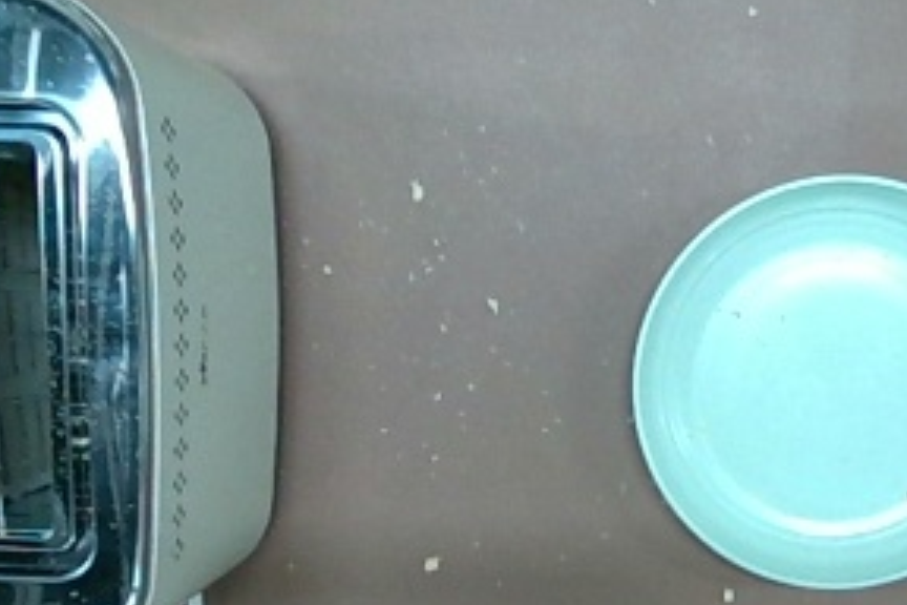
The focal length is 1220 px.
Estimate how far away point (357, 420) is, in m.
0.612
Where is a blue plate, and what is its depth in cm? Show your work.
Location: (839, 370)
Opposite edges: (840, 178), (840, 587)
Size in the image = 587 − 178 = 409 px
Physical size ≈ 19.9 cm
Distance from the camera = focal length × physical size / size in the image = 1220 × 19.9 / 409 = 59.4 cm
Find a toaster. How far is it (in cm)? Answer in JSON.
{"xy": [77, 174], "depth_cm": 41.5}
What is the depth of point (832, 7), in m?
0.578
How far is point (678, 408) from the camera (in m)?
0.600
